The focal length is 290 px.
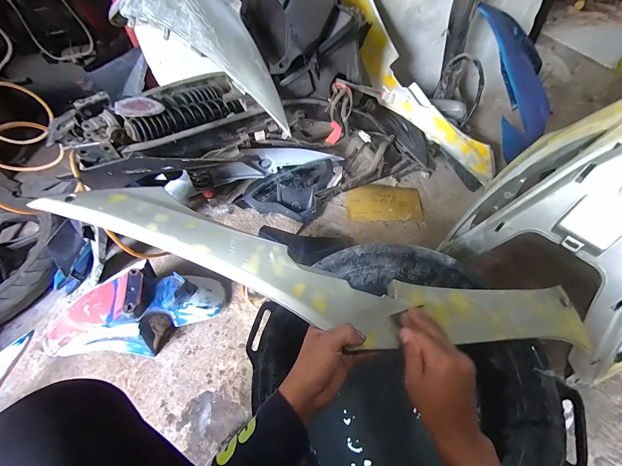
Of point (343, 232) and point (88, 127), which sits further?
point (343, 232)

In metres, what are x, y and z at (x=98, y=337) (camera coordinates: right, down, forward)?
(-0.464, 0.228, 0.628)

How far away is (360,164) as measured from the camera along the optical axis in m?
1.038

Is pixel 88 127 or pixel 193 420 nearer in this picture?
pixel 88 127

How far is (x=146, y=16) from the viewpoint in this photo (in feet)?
1.949

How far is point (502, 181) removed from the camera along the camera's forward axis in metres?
0.597

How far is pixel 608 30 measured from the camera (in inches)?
48.99

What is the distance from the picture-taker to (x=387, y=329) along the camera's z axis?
1.252 ft

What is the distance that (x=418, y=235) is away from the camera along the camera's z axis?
33.13 inches

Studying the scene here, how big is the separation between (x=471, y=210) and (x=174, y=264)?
816mm

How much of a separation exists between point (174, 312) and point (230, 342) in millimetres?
152

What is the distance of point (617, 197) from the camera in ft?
1.393

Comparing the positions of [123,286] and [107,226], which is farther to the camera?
[123,286]

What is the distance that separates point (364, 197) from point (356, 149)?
18.9 cm

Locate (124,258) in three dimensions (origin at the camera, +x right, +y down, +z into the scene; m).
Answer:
(-0.579, 0.078, 0.894)

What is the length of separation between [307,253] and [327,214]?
218mm

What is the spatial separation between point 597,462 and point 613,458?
2.8 cm

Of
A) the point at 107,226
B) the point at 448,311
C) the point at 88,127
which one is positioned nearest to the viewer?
the point at 107,226

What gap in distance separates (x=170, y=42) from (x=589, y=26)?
5.674 ft

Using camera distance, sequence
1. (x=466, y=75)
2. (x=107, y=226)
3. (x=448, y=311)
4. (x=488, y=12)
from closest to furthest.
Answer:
(x=107, y=226), (x=448, y=311), (x=488, y=12), (x=466, y=75)

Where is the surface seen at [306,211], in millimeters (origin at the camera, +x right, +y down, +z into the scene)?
(-15, -66, 883)

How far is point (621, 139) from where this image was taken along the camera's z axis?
41.4cm

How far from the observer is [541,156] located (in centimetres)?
52.7
